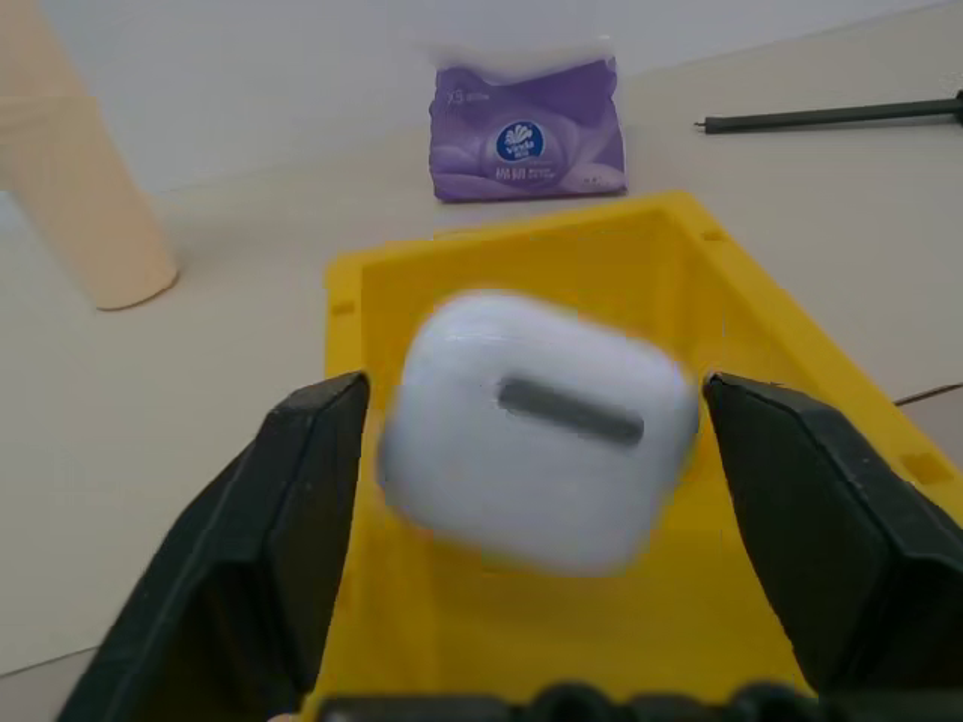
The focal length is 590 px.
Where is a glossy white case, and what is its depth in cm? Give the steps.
Position in the image: (537, 429)
Edges: (400, 383), (675, 486)
Apparent size = √((675 − 400)² + (486 − 383)²) = 294 px
Real size ≈ 4.9 cm
Distance = focal length × real size ÷ apparent size = 590 × 4.9 ÷ 294 = 9.8 cm
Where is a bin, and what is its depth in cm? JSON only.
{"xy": [753, 324], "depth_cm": 14.1}
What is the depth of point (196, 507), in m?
0.066
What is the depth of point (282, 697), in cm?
6.8
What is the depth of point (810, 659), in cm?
7.1
